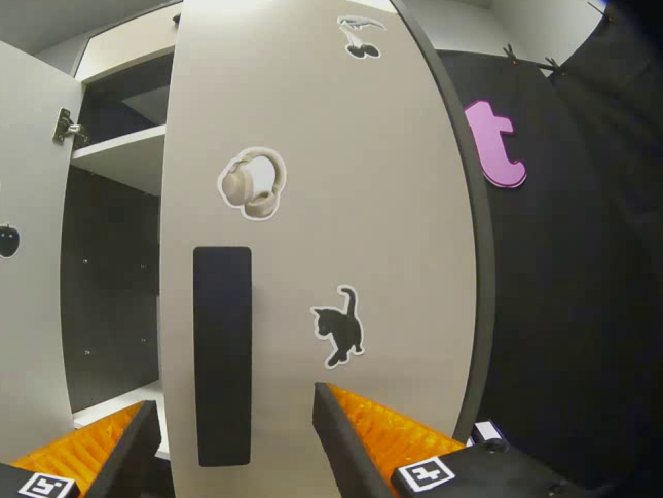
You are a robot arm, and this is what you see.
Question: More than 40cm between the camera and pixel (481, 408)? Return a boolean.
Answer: true

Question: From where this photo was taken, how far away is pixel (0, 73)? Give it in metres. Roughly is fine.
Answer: 0.19

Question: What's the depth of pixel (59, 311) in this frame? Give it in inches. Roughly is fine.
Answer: 13

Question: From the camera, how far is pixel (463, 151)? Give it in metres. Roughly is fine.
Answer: 0.29

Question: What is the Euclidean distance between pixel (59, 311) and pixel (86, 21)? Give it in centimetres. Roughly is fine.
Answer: 214

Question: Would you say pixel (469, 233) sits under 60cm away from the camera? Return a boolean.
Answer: true

